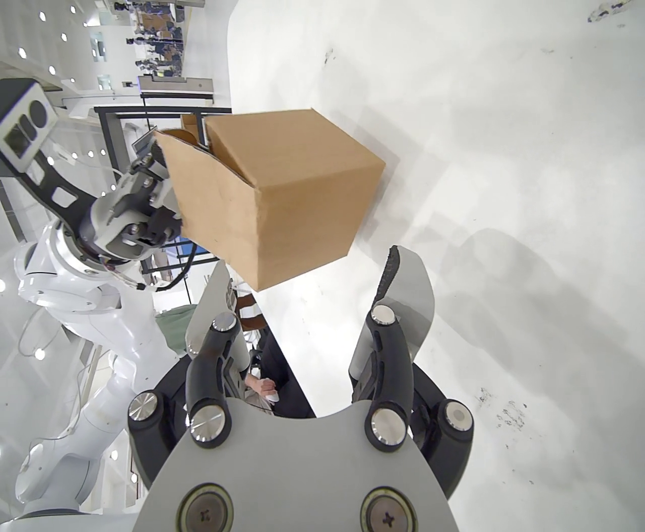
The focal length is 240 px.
* **nearer the camera, the carton @ (282, 201) or pixel (212, 377):** pixel (212, 377)
* **further back: pixel (404, 302) or pixel (252, 209):** pixel (252, 209)
* **pixel (142, 77) depth:** 286 cm
* **camera depth of pixel (174, 382):** 8 cm
* **pixel (305, 367) camera depth:** 40 cm
